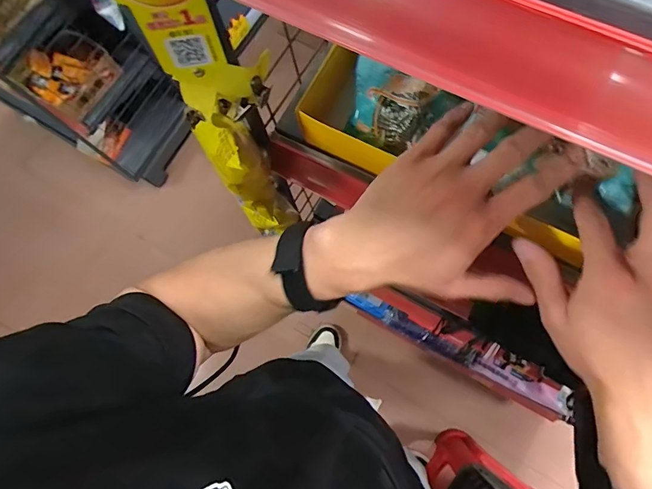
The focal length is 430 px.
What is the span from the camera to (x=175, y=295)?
0.373 meters

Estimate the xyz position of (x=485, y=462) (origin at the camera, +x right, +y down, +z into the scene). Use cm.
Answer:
(44.9, 61.2, 120.4)

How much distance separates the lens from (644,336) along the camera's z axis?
0.254 meters

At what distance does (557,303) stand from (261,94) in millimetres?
269

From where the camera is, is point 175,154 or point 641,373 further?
point 175,154

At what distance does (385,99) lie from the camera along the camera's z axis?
0.360m

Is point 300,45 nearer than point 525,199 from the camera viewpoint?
No

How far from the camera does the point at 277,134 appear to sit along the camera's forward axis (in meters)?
0.417

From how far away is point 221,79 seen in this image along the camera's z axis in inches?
12.17

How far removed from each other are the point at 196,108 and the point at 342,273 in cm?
16.5

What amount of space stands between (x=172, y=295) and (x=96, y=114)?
1.046 m

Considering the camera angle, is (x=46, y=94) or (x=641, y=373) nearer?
(x=641, y=373)

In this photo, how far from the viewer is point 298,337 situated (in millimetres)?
1413

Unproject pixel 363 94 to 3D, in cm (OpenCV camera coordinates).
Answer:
(3.3, -13.0, 36.6)

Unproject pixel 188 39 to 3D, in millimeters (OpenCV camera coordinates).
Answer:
(-87, -130, 272)

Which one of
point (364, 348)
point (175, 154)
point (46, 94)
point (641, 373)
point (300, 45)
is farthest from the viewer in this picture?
point (175, 154)

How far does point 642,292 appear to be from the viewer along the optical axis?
0.254 m

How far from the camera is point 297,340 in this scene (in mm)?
1415

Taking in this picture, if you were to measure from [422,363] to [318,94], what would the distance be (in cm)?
117.8

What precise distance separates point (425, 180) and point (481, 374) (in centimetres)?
108.8

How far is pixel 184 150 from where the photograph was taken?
155.3 cm

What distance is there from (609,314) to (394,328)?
1.009 metres

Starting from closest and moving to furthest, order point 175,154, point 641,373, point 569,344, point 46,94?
point 641,373, point 569,344, point 46,94, point 175,154
